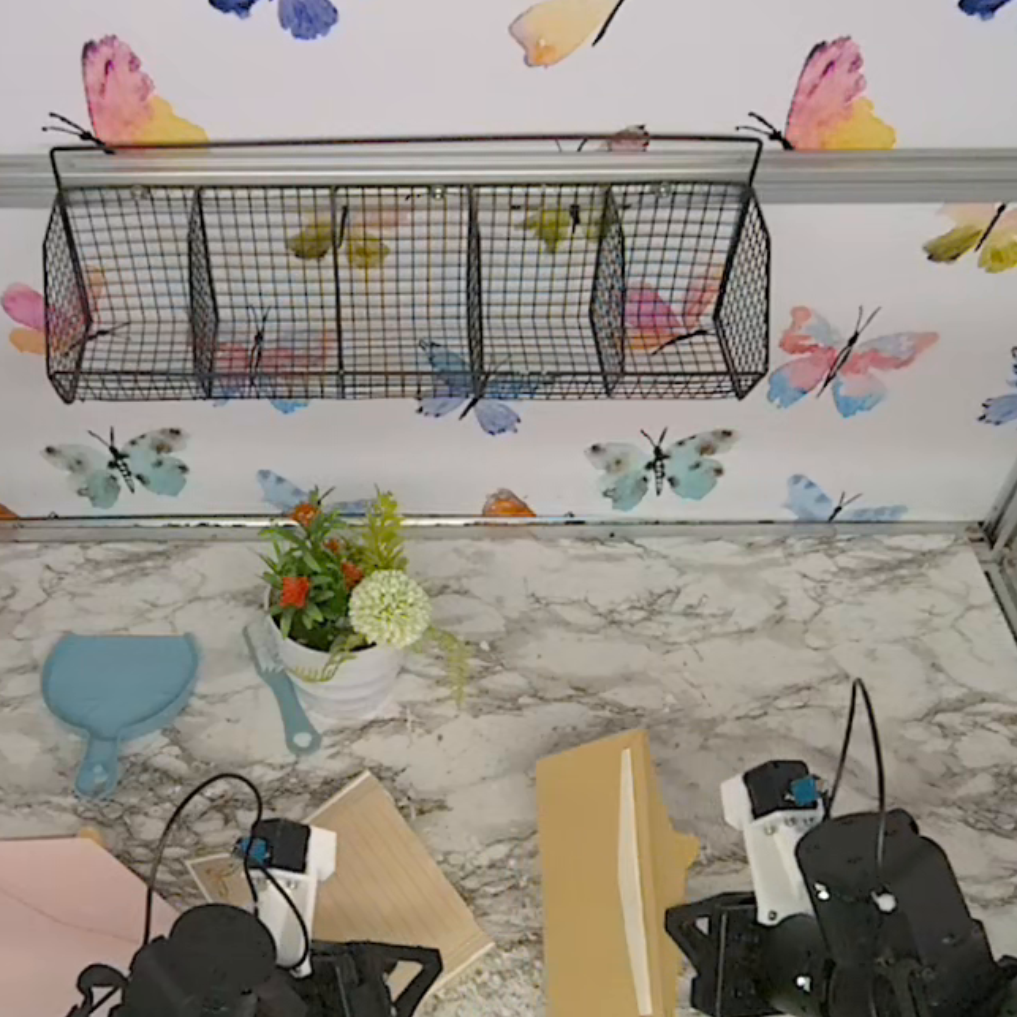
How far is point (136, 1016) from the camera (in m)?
0.607
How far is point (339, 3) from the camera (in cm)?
87.8
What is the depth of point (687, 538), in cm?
124.3
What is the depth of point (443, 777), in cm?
105.2
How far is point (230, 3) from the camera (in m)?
0.878
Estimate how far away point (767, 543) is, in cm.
123.6
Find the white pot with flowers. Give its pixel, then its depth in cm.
(342, 604), 96.9 cm
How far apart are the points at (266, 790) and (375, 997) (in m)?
0.365
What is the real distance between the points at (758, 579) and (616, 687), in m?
0.216
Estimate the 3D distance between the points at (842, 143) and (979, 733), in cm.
52.8
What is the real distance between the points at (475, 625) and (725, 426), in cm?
32.5
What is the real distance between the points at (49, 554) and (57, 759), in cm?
26.1
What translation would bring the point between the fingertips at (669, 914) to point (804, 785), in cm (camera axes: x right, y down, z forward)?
5.6, -9.6, -9.2
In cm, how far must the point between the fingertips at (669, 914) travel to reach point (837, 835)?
19.5
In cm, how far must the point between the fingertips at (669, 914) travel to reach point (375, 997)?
21.0
